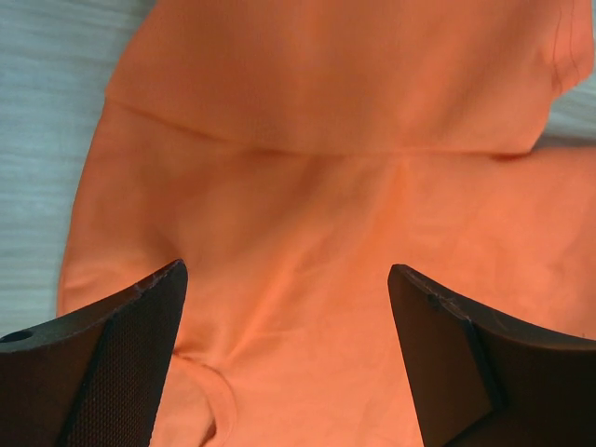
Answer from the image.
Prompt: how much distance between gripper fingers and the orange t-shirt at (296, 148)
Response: about 0.051 meters

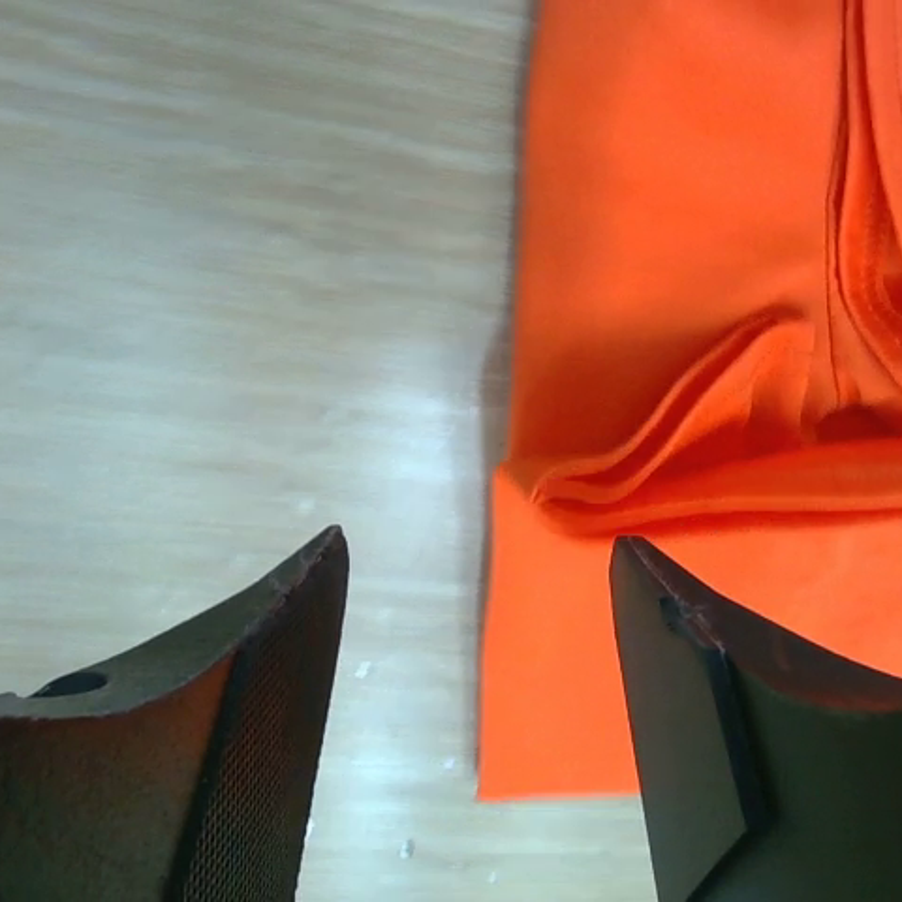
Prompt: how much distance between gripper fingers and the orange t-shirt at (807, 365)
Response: about 0.131 meters

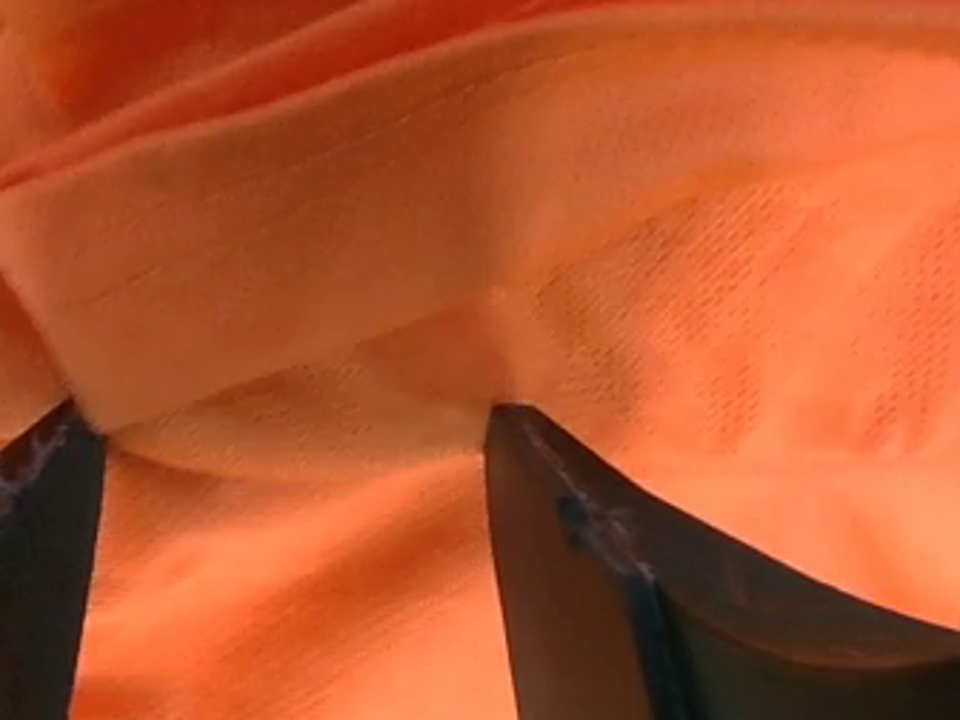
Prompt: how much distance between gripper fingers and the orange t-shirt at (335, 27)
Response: about 0.055 meters

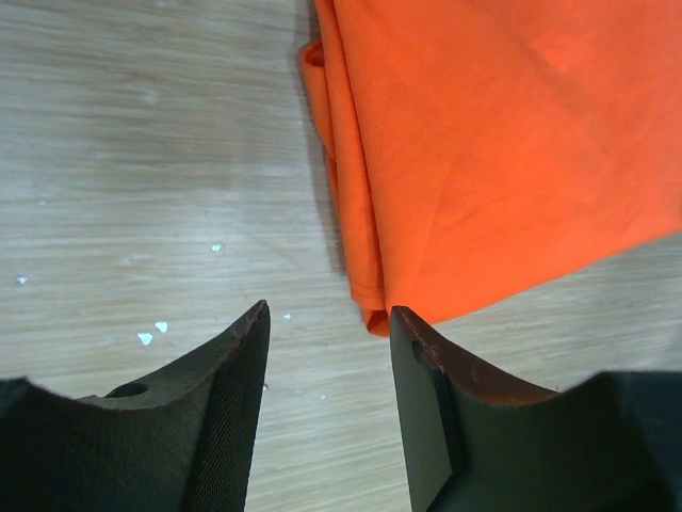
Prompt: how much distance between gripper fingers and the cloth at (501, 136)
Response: about 0.118 meters

